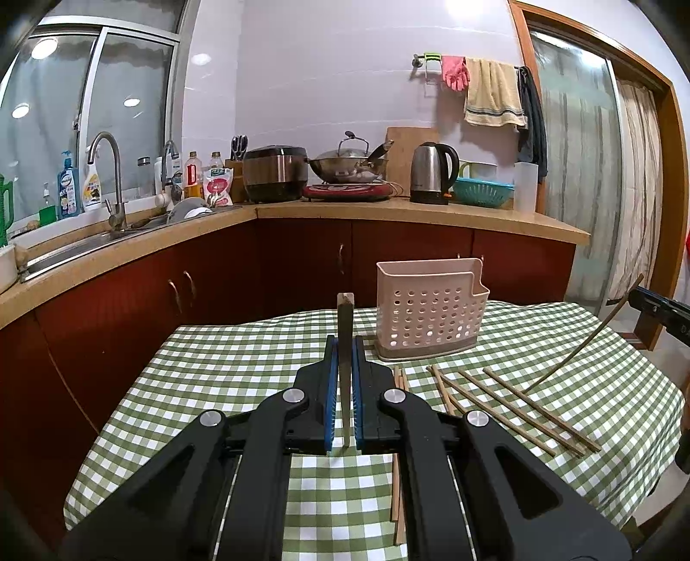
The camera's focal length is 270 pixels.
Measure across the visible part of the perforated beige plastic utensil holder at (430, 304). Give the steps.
Physical size ~ 15.8 cm
Opposite edges: (429, 260), (434, 356)
Size in pixels = sqrt((434 - 429)**2 + (356 - 260)**2) = 96 px
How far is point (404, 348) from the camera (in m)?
0.400
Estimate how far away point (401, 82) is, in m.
1.059
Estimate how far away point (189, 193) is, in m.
1.001
